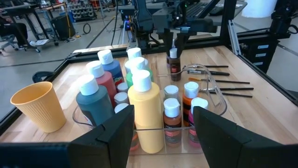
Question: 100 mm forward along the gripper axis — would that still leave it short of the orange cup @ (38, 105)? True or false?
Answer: true

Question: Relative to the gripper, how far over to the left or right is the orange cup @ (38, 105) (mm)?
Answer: left by 243 mm

